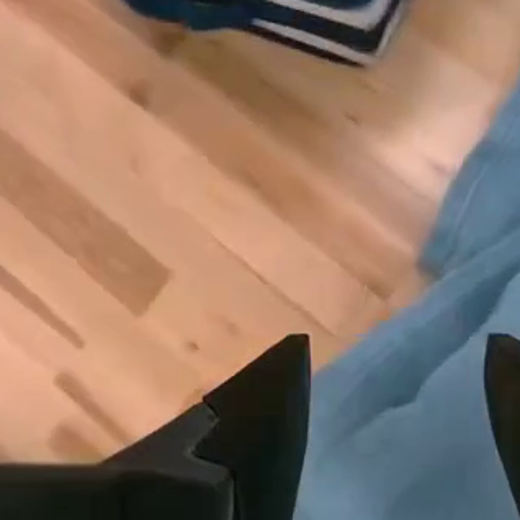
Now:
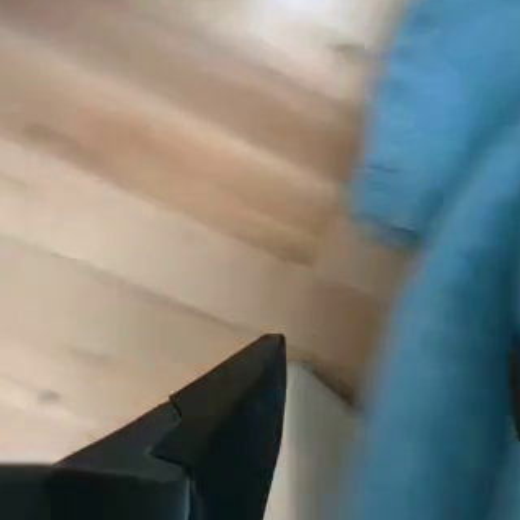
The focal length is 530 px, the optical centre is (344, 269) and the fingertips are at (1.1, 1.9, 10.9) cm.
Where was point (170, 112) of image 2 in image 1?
[328, 184]
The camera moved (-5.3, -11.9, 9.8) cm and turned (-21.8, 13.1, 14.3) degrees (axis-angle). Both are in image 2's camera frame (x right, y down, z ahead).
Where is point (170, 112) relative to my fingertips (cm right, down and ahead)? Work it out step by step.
In image 1: (328, 184)
Lens distortion: small
With the camera's turn undone = (328, 184) rotated by (21.8, -13.1, -14.3) degrees = (138, -30)
Parallax in y = -30 - 112 = -142 px
Pixels from centre = -30 - 269 = -299 px
Depth = (focal length * move down - pixels from centre * move ahead) / parallax = (530 * (-11.9) - (-299) * 9.8) / (-142) = (-6307 - (-2930.2)) / (-142) = -3376.8 / (-142) = 23.8 cm
Right of the camera = (x - centre x) * depth / focal length = (170 - 344) * 23.8 / 530 = -7.8 cm
Down from the camera = (y - centre y) * depth / focal length = (112 - 269) * 23.8 / 530 = -7.1 cm
From the fingertips = (right, down, depth) - fingertips = (-7.8, -7.1, 23.8) - (1.1, 1.9, 10.9) = (-8.9, -9.0, 12.9) cm
Would the fingertips close on that exact spot? no
